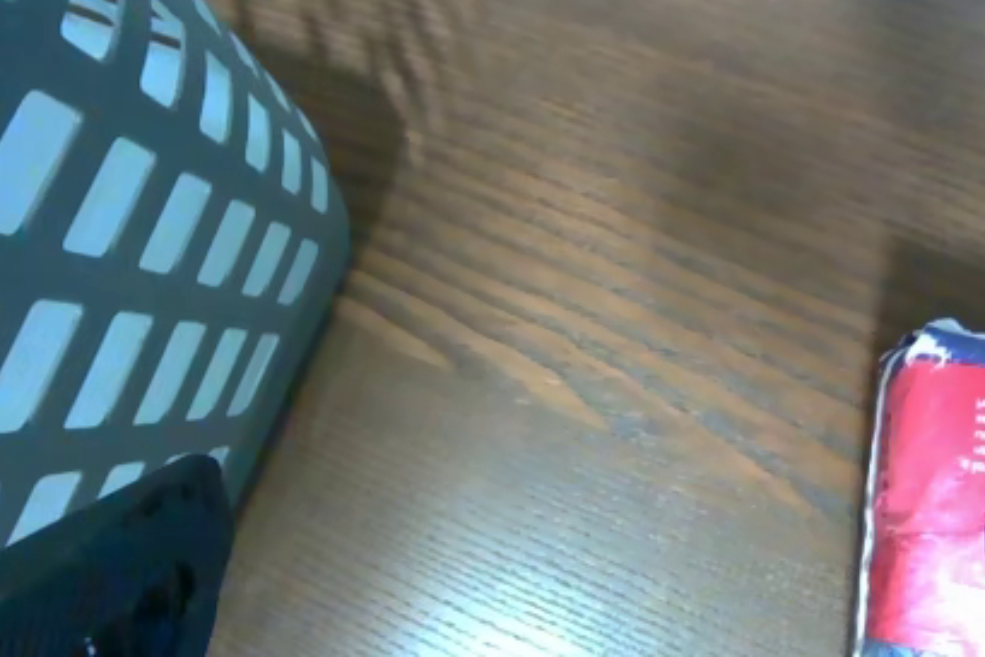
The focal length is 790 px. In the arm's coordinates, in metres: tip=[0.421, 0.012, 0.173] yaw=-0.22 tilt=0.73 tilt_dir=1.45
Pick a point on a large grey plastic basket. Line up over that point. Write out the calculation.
Large grey plastic basket: at (90, 210)
Spot straight below the gripper: (647, 463)
Gap right in the picture: about -0.103 m
Gap up in the picture: about 0.049 m
Picture right, in the arm's axes = (cos(yaw), sin(yaw)) = (cos(-0.22), sin(-0.22)) = (0.976, -0.218)
Picture up, in the arm's axes = (-sin(yaw), cos(yaw)) = (0.218, 0.976)
Move = gap right * picture right + gap up * picture up = -0.103 * (0.976, -0.218) + 0.049 * (0.218, 0.976) = (-0.090, 0.070) m
Goal = tip + move = (0.421, 0.012) + (-0.090, 0.070) = (0.331, 0.082) m
Distance to move = sqrt((-0.090)^2 + 0.070^2) = 0.114 m
Lined up before the move (within 0.02 m)? 0.114 >= 0.02, so no
